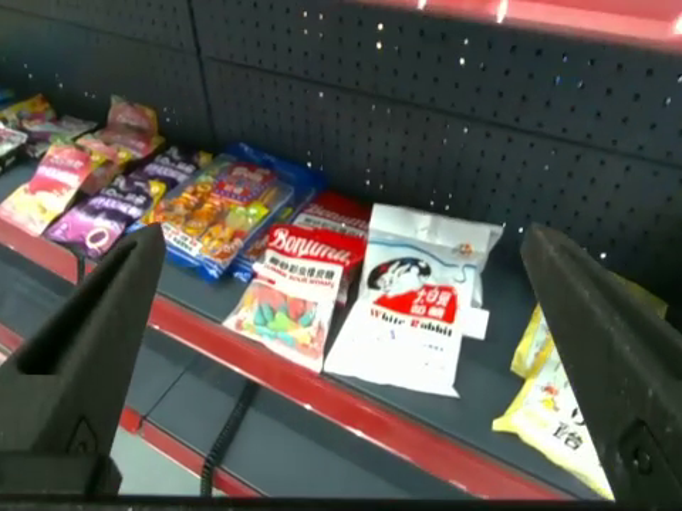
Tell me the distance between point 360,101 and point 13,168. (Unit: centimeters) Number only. 60.7
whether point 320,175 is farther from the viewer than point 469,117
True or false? True.
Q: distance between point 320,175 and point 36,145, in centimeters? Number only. 51.6
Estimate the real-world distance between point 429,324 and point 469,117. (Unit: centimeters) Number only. 25.0
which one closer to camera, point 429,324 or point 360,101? point 429,324
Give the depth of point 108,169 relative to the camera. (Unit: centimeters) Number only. 71.7
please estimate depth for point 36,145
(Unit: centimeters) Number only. 78.5
